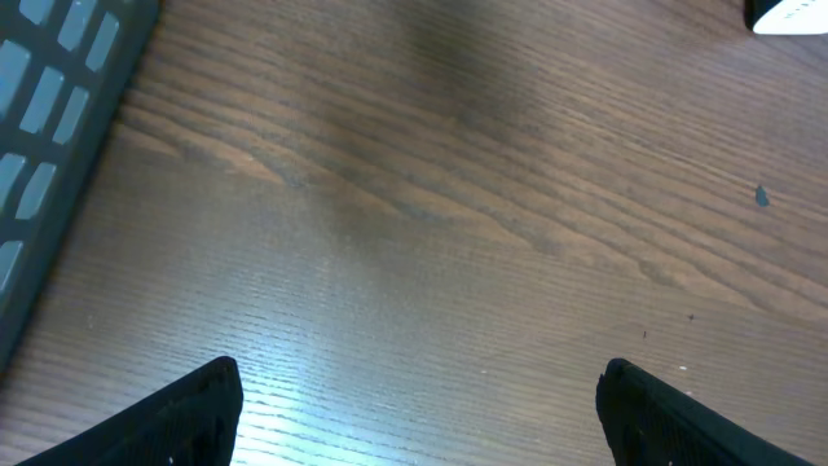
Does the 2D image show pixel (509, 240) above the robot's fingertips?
Yep

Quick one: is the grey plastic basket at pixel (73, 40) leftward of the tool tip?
Yep

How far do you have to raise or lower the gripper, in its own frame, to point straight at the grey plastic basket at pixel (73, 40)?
68 millimeters up

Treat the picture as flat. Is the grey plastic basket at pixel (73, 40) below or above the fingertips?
Above

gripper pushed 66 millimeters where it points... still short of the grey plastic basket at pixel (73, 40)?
Yep

